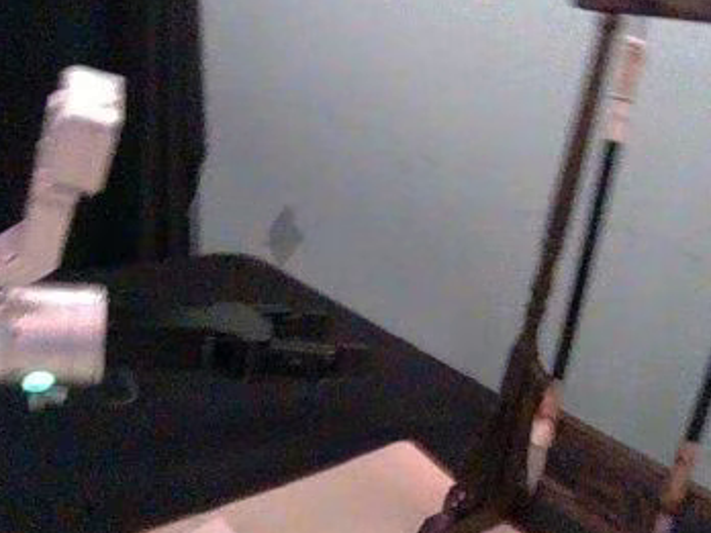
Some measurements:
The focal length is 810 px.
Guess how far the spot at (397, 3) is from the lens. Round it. 0.77 meters
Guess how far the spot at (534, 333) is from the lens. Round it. 0.48 meters
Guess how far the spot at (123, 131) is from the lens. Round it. 1.04 meters
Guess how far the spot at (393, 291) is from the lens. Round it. 0.83 meters
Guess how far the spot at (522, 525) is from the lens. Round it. 0.54 meters
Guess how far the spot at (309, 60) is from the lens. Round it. 0.88 meters
